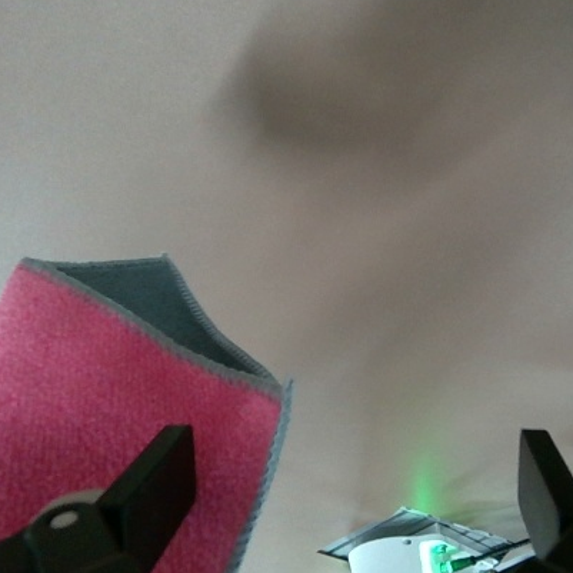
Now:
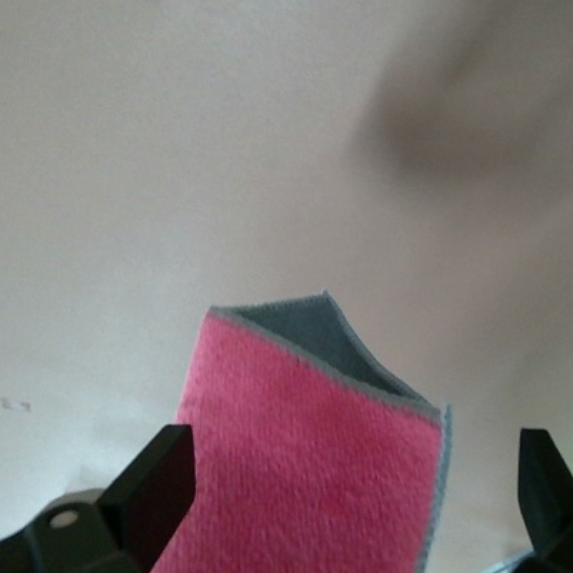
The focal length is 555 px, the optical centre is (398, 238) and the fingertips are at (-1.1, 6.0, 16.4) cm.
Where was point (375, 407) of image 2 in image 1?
[209, 380]
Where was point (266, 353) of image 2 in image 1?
[90, 315]
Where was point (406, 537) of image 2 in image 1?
[230, 514]
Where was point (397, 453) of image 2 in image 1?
[229, 428]
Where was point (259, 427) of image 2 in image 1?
[72, 395]
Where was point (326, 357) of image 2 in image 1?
[160, 325]
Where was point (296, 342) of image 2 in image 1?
[127, 306]
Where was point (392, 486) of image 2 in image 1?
[220, 461]
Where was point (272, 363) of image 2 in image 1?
[96, 326]
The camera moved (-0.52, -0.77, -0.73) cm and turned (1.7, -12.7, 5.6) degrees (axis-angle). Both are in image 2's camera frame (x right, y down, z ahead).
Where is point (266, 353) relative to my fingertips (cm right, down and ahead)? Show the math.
Match in image 1: (90, 315)
Lens distortion: too large to triangulate
Estimated depth ≈ 19.2 cm
Right of the camera = (x - centre x) · depth / focal length = (266 - 398) · 19.2 / 555 = -4.6 cm
Down from the camera = (y - centre y) · depth / focal length = (353 - 238) · 19.2 / 555 = 4.0 cm
Offset = (right, down, depth) - fingertips = (-4.6, 4.0, 19.2) - (-1.1, 6.0, 16.4) = (-3.5, -2.0, 2.8) cm
Between the fingers? no
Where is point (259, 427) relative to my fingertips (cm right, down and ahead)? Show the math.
Match in image 1: (72, 395)
Lens distortion: small, but the point shifts too little to triangulate reliably
Estimated depth ≈ 17.8 cm
Right of the camera = (x - centre x) · depth / focal length = (259 - 398) · 17.8 / 555 = -4.5 cm
Down from the camera = (y - centre y) · depth / focal length = (427 - 238) · 17.8 / 555 = 6.1 cm
Offset = (right, down, depth) - fingertips = (-4.5, 6.1, 17.8) - (-1.1, 6.0, 16.4) = (-3.4, 0.1, 1.4) cm
Between the fingers? maybe
